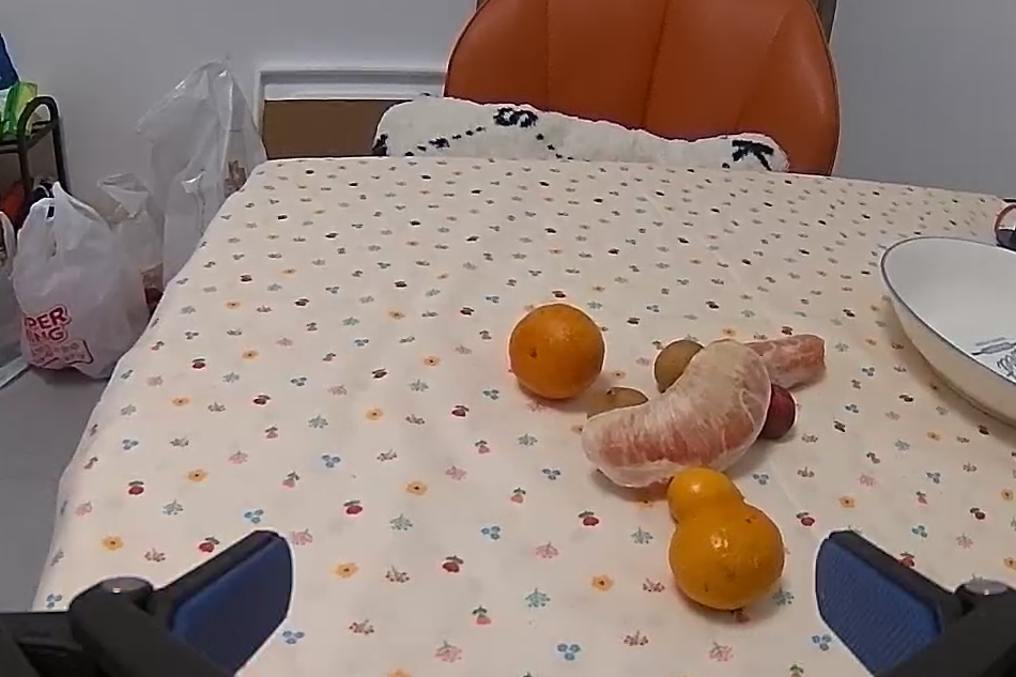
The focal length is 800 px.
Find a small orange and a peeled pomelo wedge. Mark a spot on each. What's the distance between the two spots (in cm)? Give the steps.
Small orange: at (553, 345), depth ~ 34.1 cm
Peeled pomelo wedge: at (707, 418), depth ~ 31.3 cm
Offset in the image plane ~ 6.8 cm
Depth offset = 34.1 - 31.3 = 2.8 cm
Total distance = sqrt(offset in the image plane**2 + depth offset**2) = sqrt(6.8**2 + 2.8**2) = 7.4 cm
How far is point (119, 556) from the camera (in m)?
0.246
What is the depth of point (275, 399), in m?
0.335
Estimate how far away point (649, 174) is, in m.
0.634
